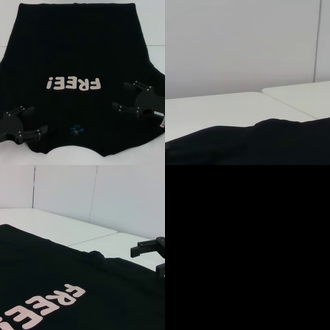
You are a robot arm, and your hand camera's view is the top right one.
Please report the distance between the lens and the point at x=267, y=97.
Approximately 789 mm
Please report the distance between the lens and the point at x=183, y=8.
Approximately 789 mm
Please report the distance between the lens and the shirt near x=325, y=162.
Approximately 477 mm
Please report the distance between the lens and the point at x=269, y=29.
Approximately 879 mm
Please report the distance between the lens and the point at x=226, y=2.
Approximately 822 mm
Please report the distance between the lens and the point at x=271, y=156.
Approximately 488 mm
